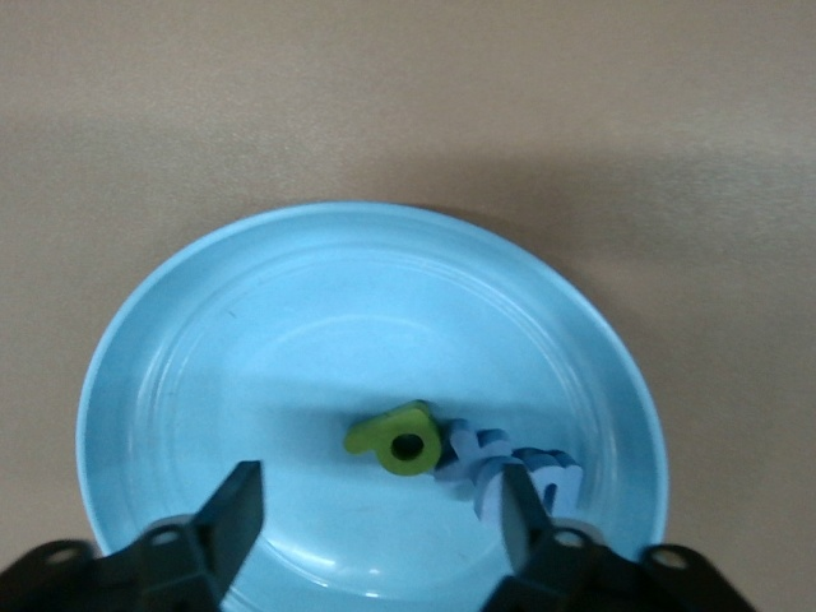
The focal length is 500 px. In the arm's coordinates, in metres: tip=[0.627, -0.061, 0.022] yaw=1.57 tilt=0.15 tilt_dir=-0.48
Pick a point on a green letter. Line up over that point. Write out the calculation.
Green letter: pixel (398, 443)
Going straight down, the gripper lands at: (385, 476)
Offset right in the image ≈ 0.004 m
Offset up in the image ≈ 0.010 m
Image right, in the arm's axes = (cos(yaw), sin(yaw)) = (cos(1.57), sin(1.57)) = (0.001, 1.000)
Image up, in the arm's axes = (-sin(yaw), cos(yaw)) = (-1.000, 0.001)
Move = offset right × image right + offset up × image up = 0.004 × (0.001, 1.000) + 0.010 × (-1.000, 0.001) = (-0.010, 0.004) m
Target = tip + move = (0.627, -0.061) + (-0.010, 0.004) = (0.617, -0.057) m
Length of the move = √((-0.010)² + 0.004²) = 0.011 m
Lined up to begin with (within 0.02 m)? 0.011 < 0.02, so yes
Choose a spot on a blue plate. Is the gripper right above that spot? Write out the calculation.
Blue plate: pixel (318, 293)
Going straight down, the gripper lands at: (385, 476)
Offset right in the image ≈ -0.022 m
Offset up in the image ≈ 0.066 m
Image right, in the arm's axes = (cos(yaw), sin(yaw)) = (cos(1.57), sin(1.57)) = (0.001, 1.000)
Image up, in the arm's axes = (-sin(yaw), cos(yaw)) = (-1.000, 0.001)
Move = offset right × image right + offset up × image up = -0.022 × (0.001, 1.000) + 0.066 × (-1.000, 0.001) = (-0.066, -0.022) m
Target = tip + move = (0.627, -0.061) + (-0.066, -0.022) = (0.561, -0.083) m
Length of the move = √((-0.066)² + (-0.022)²) = 0.070 m
Lined up (within 0.02 m)? 0.070 ≥ 0.02, so no
